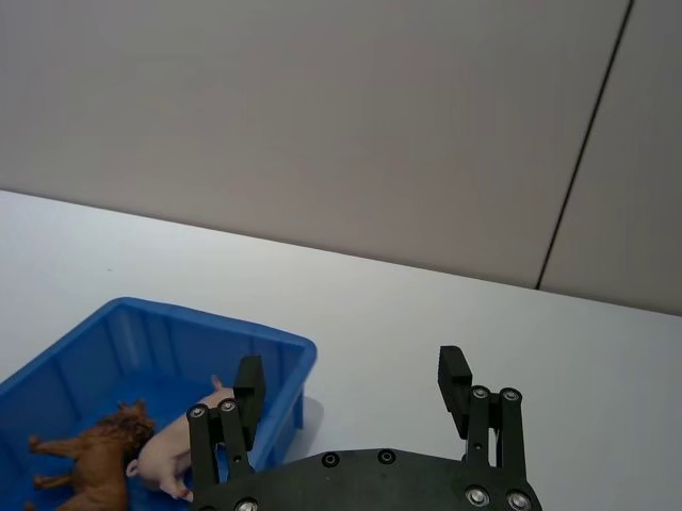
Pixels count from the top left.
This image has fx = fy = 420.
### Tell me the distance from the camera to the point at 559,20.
approx. 37.4 centimeters

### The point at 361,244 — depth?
approx. 54.9 centimeters

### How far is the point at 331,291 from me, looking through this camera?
approx. 48.1 centimeters

